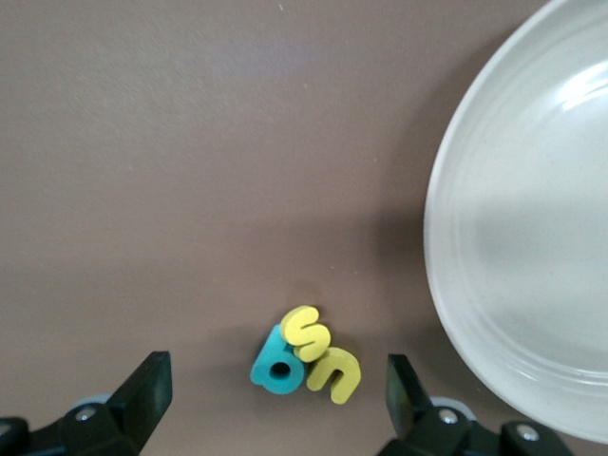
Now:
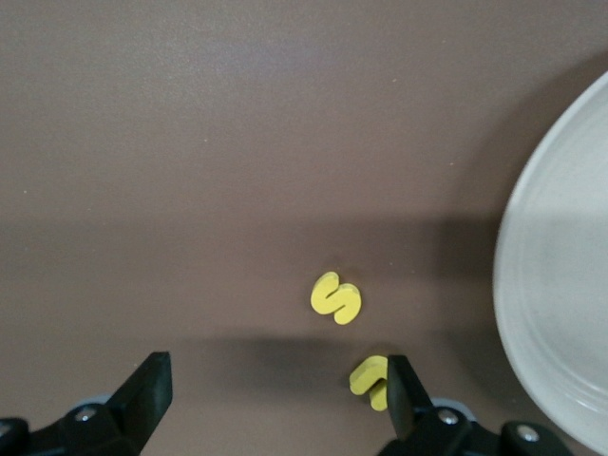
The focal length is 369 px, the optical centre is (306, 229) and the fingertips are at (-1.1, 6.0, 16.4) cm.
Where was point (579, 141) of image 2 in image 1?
[493, 121]
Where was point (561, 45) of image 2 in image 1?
[461, 32]
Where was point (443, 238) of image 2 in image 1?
[378, 234]
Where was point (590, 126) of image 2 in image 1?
[500, 106]
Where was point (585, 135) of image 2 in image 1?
[497, 115]
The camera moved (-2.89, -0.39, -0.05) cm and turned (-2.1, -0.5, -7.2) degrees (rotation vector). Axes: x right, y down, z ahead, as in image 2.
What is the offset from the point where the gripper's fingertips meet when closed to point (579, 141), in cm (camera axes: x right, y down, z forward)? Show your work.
Match in image 1: (493, 121)
Lens distortion: small
With the camera's turn undone = (493, 121) rotated by (2.1, 0.5, 7.2) degrees = (512, 131)
Disparity in x = 512 - 579 = -67 px
Pixels from centre = 512 - 306 = 206 px
Depth = (focal length * move right - pixels from centre * move ahead) / disparity = (369 * (-2.89) - 206 * (-0.05)) / (-67) = (-1066.41 - (-10.3)) / (-67) = -1056.11 / (-67) = 15.8 cm
Right of the camera ≈ 11.9 cm
Down from the camera ≈ -3.8 cm
From the fingertips = (right, down, depth) - fingertips = (11.9, -3.8, 15.8) - (-1.1, 6.0, 16.4) = (13.0, -9.8, -0.6) cm
Is that point where the fingertips would close? no
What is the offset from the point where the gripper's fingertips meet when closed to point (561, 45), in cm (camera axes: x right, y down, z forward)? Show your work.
Match in image 1: (461, 32)
Lens distortion: small
With the camera's turn undone = (461, 32) rotated by (2.1, 0.5, 7.2) degrees = (493, 35)
Disparity in x = 493 - 561 = -68 px
Pixels from centre = 493 - 306 = 187 px
Depth = (focal length * move right - pixels from centre * move ahead) / disparity = (369 * (-2.89) - 187 * (-0.05)) / (-68) = (-1066.41 - (-9.35)) / (-68) = -1057.06 / (-68) = 15.5 cm
Right of the camera ≈ 10.8 cm
Down from the camera ≈ -7.8 cm
From the fingertips = (right, down, depth) - fingertips = (10.8, -7.8, 15.5) - (-1.1, 6.0, 16.4) = (11.9, -13.8, -0.9) cm
Is that point where the fingertips would close? no
